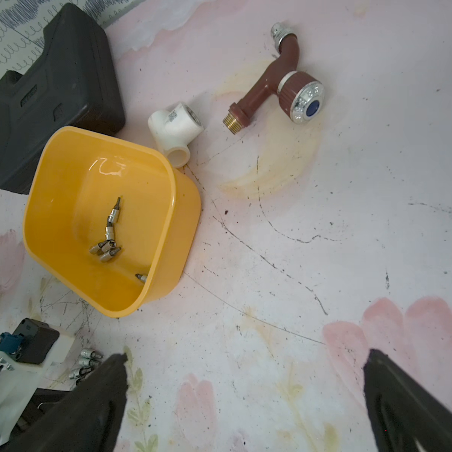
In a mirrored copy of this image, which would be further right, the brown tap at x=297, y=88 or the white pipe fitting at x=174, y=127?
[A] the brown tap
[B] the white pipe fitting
B
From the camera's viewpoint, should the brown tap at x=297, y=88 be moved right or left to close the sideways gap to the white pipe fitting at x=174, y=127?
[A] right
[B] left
B
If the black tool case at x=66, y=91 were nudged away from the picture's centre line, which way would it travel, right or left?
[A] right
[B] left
B
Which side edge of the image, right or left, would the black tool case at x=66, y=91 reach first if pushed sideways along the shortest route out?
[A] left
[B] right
A
